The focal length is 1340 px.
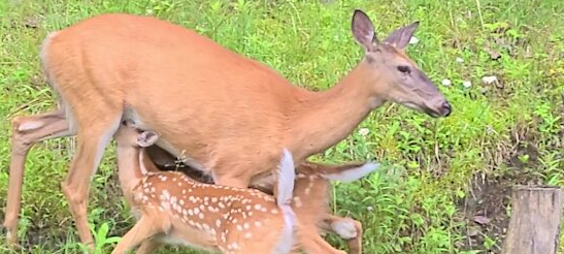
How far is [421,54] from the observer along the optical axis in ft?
23.4

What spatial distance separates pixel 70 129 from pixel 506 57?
101 inches

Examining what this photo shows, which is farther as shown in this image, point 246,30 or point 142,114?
point 246,30

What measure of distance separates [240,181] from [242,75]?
18.1 inches

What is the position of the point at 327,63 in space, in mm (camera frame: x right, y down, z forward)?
(235, -330, 7020)

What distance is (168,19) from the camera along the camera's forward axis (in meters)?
7.33

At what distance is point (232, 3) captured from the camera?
760 centimetres

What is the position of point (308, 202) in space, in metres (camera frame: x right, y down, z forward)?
(0.11, 0.30, 5.33)

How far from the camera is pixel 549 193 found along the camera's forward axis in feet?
16.7

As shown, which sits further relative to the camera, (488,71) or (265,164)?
(488,71)

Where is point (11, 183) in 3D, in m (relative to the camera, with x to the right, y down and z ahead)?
(-1.17, 0.24, 5.76)

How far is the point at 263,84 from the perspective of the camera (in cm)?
568

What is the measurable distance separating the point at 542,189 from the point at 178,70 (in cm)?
158

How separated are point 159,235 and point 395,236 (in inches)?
44.8

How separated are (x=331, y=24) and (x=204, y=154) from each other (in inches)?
77.9

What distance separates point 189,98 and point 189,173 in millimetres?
433

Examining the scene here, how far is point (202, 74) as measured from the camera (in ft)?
18.4

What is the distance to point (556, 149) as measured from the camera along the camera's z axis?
21.9 ft

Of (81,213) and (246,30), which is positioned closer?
(81,213)

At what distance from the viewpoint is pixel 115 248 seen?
5.36 metres

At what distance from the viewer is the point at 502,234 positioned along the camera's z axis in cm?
609
